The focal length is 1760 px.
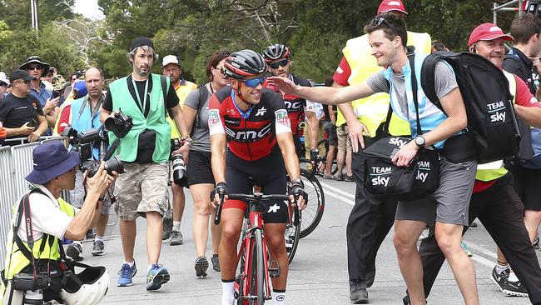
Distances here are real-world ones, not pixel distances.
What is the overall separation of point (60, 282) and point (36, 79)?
1537 centimetres

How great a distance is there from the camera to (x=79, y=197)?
69.1 feet

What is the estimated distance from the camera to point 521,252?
39.0ft

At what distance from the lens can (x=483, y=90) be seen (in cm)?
1106

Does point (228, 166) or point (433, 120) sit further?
point (228, 166)

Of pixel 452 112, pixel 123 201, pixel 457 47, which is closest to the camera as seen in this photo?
pixel 452 112

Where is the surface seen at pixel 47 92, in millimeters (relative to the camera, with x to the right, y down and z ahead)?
(-3592, -960, 28424)

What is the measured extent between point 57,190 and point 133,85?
4805 mm

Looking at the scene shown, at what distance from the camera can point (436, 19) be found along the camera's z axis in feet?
148

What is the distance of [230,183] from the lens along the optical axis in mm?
13230

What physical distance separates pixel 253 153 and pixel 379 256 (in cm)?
518

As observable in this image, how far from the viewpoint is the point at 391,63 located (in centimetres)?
1148

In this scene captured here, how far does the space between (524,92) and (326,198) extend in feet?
53.5

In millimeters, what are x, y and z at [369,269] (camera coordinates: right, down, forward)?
(827, 973, 14654)

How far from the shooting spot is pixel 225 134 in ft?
42.6

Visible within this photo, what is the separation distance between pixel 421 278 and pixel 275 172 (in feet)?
6.45

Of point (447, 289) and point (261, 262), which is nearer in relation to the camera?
point (261, 262)

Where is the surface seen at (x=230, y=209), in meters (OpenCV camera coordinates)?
(-0.29, 0.41, 12.56)

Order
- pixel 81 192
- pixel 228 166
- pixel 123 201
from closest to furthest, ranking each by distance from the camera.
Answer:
pixel 228 166, pixel 123 201, pixel 81 192

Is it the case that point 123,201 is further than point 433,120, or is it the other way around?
point 123,201

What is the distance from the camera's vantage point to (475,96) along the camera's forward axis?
36.2 ft

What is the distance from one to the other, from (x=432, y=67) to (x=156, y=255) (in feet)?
17.0

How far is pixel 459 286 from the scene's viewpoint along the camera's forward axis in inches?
436
